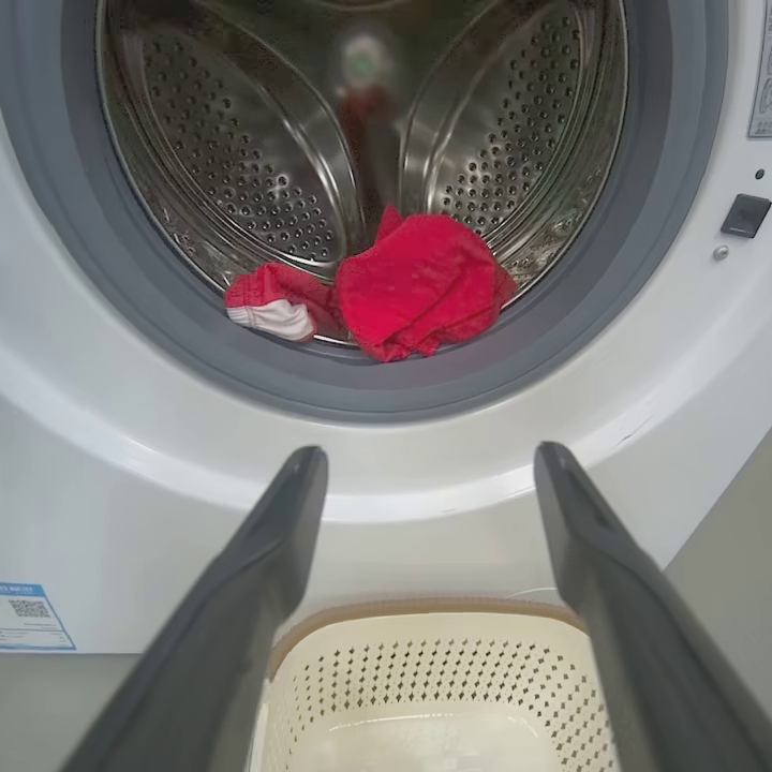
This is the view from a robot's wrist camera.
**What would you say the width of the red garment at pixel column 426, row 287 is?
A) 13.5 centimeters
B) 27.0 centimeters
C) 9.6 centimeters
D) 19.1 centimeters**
C

